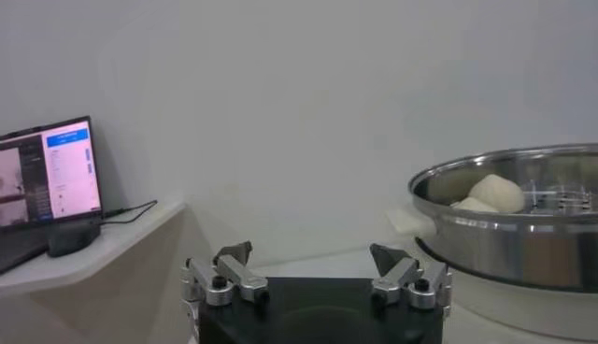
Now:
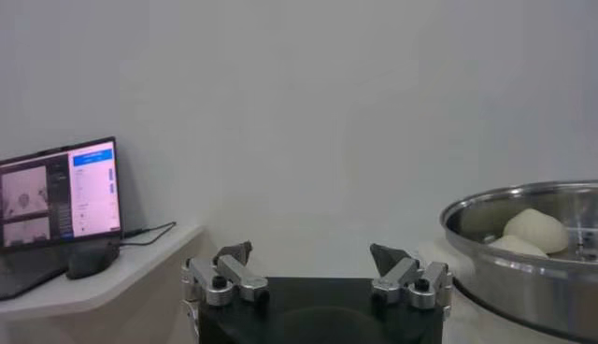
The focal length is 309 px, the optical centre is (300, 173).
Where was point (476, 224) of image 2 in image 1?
[442, 191]
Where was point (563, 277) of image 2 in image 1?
[514, 229]
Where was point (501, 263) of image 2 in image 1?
[460, 222]
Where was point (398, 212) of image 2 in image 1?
[375, 184]
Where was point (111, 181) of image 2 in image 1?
[89, 161]
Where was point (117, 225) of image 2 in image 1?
[97, 205]
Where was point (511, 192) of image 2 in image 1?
[474, 160]
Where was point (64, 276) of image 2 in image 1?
[46, 254]
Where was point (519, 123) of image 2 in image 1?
[489, 95]
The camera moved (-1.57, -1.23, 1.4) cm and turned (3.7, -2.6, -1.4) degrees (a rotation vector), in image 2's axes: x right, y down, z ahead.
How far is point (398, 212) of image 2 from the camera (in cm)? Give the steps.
In image 1: (375, 184)
Lens distortion: small
Without the rotation = (375, 184) rotated by (-3.7, 2.6, 1.4) degrees = (390, 206)
Disparity in x = 390 - 398 = -8 px, too small to triangulate
Estimated depth ~ 69.1 cm
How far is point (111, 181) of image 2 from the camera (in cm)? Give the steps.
In image 1: (89, 161)
Lens distortion: small
Without the rotation = (89, 161) rotated by (-3.7, 2.6, 1.4) degrees = (109, 176)
Disparity in y = 176 - 181 = -5 px, too small to triangulate
Estimated depth ~ 74.3 cm
